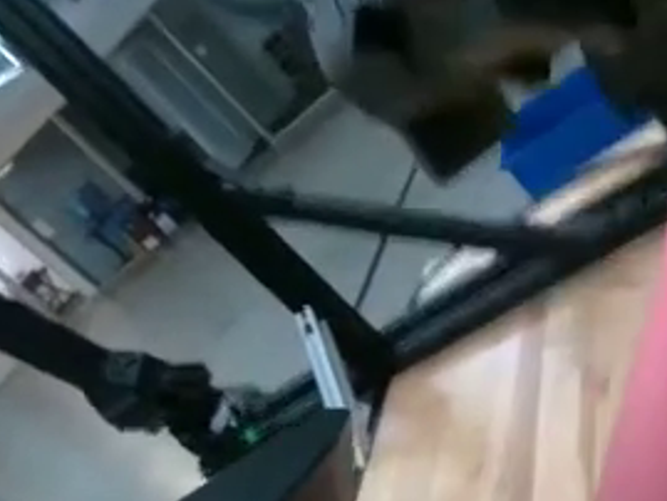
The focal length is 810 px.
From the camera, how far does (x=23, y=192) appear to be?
4739mm

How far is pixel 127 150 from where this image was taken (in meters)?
0.683

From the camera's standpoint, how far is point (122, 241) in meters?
4.856

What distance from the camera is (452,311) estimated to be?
0.736 metres

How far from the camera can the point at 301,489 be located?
7.9 centimetres

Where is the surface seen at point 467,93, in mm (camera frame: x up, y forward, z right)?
(41, 209, 35)

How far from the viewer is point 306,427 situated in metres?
0.098

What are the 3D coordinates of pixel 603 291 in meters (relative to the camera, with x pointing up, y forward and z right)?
(-0.031, 0.605, 0.210)

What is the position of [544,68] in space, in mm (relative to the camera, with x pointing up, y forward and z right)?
(43, 190, 50)

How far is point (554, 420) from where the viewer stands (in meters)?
0.532

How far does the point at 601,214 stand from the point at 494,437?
0.211 m

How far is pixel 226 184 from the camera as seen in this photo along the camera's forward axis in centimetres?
70.1

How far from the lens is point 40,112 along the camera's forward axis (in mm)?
4744

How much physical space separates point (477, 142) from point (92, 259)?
15.714 feet

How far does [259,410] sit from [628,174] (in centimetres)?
46.8

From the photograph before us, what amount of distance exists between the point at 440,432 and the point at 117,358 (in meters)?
0.403

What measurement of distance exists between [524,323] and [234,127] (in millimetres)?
4689

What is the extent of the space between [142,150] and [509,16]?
22.50 inches
